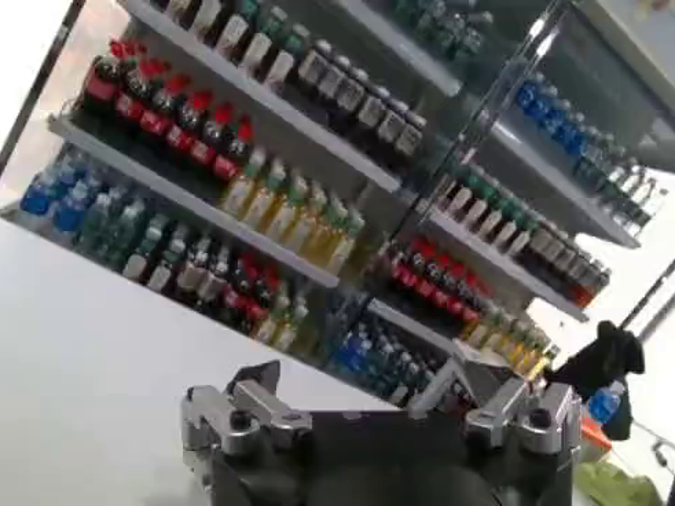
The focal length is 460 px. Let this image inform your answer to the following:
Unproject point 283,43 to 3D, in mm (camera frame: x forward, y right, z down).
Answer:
(1253, -146, -575)

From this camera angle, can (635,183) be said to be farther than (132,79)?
Yes

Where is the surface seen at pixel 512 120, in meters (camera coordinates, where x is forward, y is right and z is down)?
(1.491, 0.580, -0.440)

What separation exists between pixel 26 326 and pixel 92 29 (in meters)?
1.100

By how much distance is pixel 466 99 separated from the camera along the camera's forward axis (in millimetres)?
1333

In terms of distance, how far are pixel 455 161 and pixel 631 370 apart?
3.164 ft

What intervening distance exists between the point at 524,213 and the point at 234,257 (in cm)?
100.3

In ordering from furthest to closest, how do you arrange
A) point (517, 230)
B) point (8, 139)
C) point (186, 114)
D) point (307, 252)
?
point (517, 230)
point (307, 252)
point (186, 114)
point (8, 139)

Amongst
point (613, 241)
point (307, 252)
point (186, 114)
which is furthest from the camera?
point (613, 241)

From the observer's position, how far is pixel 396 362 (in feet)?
5.209

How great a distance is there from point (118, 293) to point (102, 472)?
25.1 cm

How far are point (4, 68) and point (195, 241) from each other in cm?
92.8

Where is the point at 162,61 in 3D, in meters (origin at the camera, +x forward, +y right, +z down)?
(1.421, -0.541, -0.594)

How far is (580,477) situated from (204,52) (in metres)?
1.339

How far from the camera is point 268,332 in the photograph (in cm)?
144.9

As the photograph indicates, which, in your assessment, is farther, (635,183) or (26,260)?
(635,183)

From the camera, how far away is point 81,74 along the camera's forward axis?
1.177m

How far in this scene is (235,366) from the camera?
550 mm

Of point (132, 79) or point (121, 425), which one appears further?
point (132, 79)

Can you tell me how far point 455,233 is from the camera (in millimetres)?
1509

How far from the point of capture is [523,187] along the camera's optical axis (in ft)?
5.837

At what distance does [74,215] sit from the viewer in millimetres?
1223

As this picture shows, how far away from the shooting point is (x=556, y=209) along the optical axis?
181.3 centimetres
